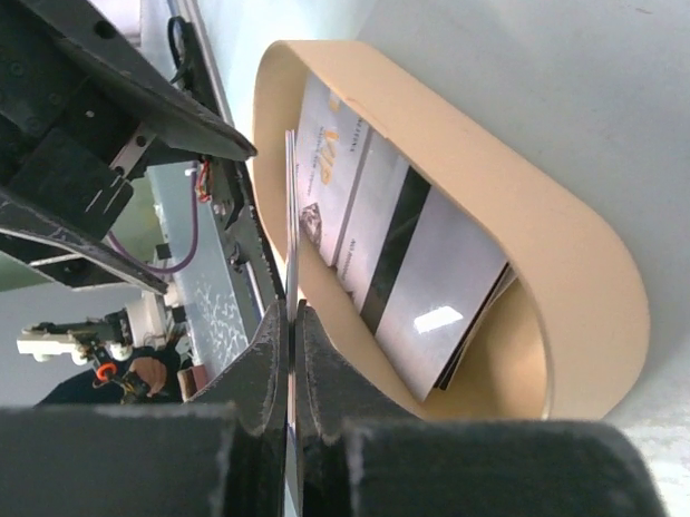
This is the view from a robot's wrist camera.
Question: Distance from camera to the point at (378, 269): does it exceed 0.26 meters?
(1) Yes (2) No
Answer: (2)

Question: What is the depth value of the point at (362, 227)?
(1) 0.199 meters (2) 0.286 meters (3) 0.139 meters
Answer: (1)

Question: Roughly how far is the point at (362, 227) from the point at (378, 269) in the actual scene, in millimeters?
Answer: 18 millimeters

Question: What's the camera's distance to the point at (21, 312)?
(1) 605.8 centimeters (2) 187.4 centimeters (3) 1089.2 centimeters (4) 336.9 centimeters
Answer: (2)

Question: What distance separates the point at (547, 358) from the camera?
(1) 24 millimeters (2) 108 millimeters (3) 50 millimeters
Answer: (2)

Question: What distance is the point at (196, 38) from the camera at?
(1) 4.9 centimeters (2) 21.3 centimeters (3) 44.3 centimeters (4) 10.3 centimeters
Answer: (3)

